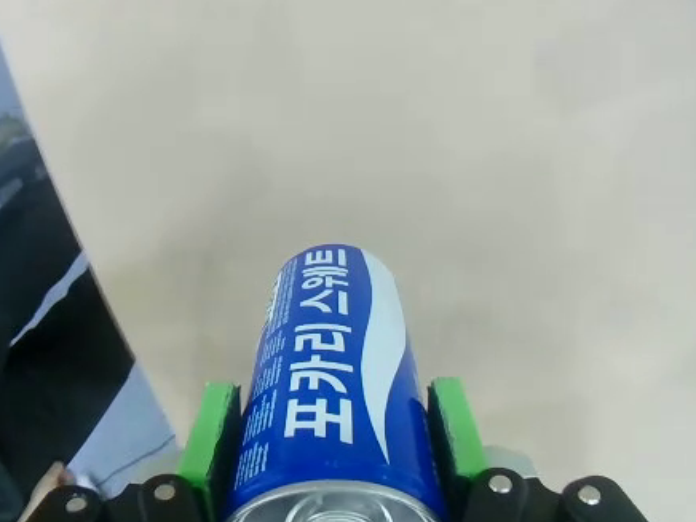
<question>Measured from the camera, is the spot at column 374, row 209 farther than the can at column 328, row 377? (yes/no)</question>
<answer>Yes</answer>
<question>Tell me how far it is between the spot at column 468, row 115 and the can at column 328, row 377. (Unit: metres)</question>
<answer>My estimate is 0.296 m.</answer>
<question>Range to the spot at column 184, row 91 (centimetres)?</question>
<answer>40.0 cm or so.</answer>
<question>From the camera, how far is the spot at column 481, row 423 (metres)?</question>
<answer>It's roughly 0.487 m from the lens.</answer>
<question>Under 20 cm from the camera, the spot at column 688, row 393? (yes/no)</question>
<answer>No</answer>
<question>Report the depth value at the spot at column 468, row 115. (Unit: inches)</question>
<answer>15.1 in from the camera.</answer>
